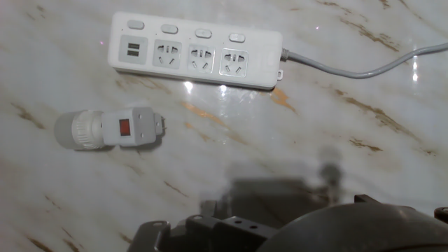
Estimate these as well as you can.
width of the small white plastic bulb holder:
38 mm
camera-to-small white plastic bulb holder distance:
371 mm
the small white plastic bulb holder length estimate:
129 mm
